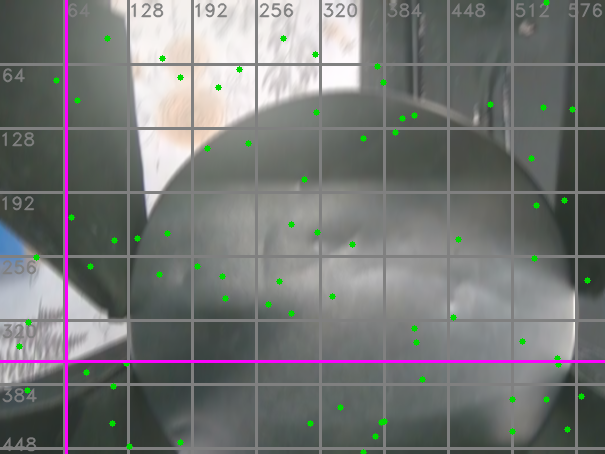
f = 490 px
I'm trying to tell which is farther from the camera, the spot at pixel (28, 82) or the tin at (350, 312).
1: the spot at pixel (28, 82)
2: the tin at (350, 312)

2: the tin at (350, 312)

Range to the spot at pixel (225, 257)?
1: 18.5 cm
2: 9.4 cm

2: 9.4 cm

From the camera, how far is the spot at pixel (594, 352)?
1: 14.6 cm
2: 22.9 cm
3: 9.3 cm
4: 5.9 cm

3: 9.3 cm

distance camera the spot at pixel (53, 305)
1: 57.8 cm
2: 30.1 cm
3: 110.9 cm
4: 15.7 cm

2: 30.1 cm

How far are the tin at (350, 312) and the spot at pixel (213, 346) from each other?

2.5 cm

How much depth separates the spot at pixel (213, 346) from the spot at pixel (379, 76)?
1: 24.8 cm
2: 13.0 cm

1: 24.8 cm

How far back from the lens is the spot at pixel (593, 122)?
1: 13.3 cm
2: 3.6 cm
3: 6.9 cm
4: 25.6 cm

3: 6.9 cm

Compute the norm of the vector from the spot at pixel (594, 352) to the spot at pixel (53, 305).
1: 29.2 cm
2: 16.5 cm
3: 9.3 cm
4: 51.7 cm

1: 29.2 cm

